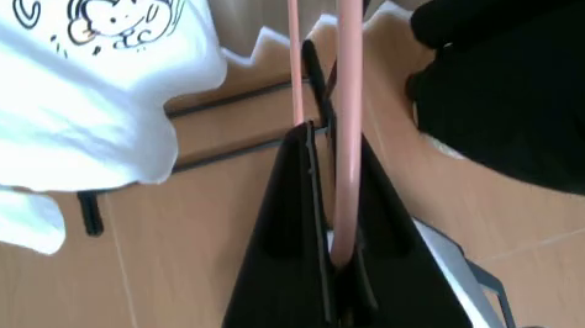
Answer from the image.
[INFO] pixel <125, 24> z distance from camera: 0.52 m.
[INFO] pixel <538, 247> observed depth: 1.23 m.
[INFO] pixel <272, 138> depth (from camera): 1.25 m.
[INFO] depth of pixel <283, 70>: 1.29 m.
